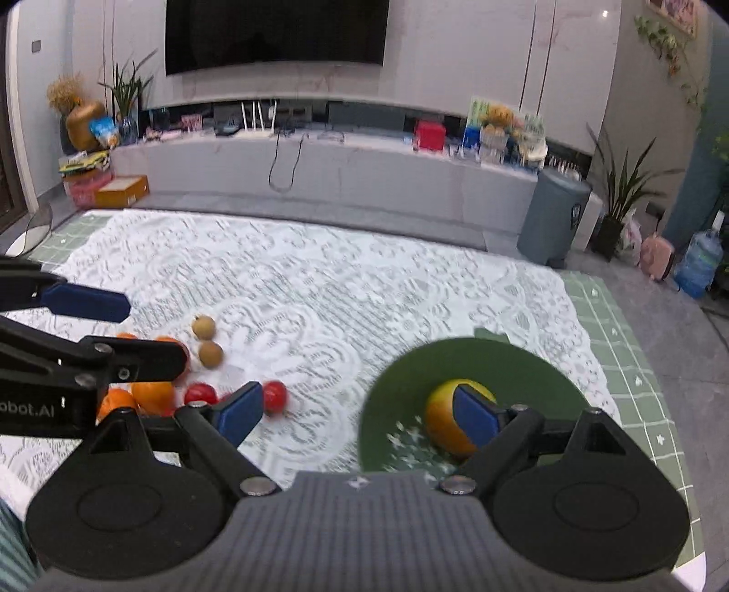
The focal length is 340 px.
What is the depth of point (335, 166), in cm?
147.3
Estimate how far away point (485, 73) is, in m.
1.277
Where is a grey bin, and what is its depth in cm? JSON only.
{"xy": [560, 198], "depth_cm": 115.6}
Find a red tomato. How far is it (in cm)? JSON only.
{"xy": [274, 391], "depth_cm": 28.7}
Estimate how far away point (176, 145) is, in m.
1.472
